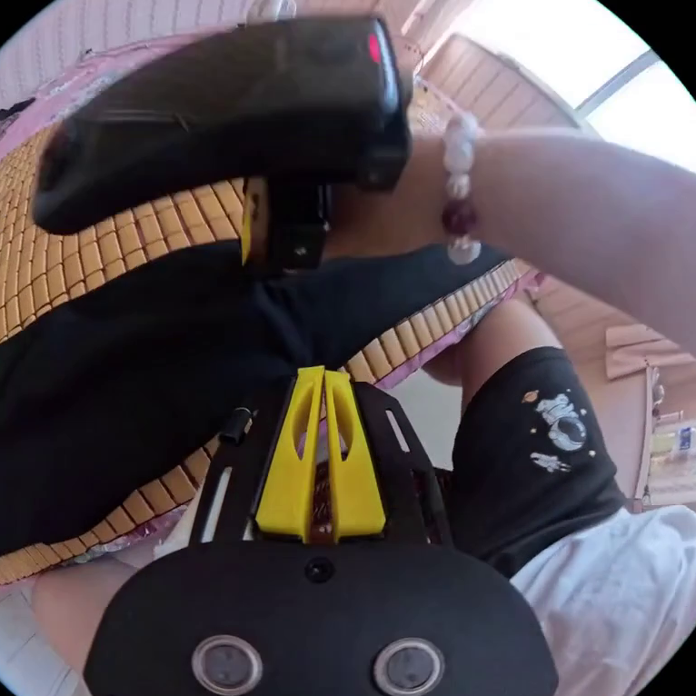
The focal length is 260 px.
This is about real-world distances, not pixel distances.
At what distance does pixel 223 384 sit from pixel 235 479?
0.148 metres

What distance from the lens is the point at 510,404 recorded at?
272 mm

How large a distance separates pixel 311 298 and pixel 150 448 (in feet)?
0.652

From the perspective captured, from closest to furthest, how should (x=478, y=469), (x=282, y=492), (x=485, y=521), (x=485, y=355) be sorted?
1. (x=282, y=492)
2. (x=485, y=521)
3. (x=478, y=469)
4. (x=485, y=355)

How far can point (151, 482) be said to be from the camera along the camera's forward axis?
0.161m

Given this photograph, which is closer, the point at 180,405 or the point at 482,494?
the point at 180,405

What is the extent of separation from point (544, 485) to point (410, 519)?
0.778 ft

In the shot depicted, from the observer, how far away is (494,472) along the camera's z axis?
236 mm

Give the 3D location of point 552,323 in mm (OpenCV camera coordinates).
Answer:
(1438, -195, 1478)

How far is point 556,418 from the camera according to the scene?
22.6 cm

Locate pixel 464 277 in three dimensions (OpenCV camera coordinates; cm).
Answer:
(17.0, -10.4, 34.8)

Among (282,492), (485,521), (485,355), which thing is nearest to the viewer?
(282,492)

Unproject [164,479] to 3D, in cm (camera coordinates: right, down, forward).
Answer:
(-15.8, 11.1, 16.7)

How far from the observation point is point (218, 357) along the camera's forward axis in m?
0.199

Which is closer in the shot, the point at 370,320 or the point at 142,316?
the point at 142,316

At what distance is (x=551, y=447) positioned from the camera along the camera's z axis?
0.684 feet

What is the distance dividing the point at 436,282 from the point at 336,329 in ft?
0.518

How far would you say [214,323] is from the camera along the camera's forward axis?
0.666ft

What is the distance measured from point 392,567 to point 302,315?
0.709 ft

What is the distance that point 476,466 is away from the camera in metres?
0.264

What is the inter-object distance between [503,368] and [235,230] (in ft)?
1.221

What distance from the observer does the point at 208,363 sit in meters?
0.195

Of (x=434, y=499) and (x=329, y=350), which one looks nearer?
(x=434, y=499)
